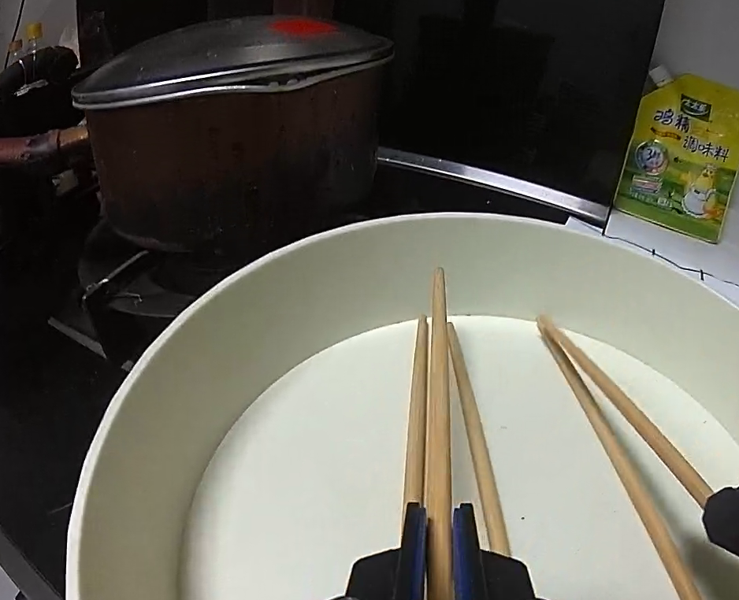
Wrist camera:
camera range to the spot at (733, 402) = 7 in.
the spot at (424, 310) → the spot at (379, 420) length = 3 in.
the spot at (424, 310) camera range = 10 in.
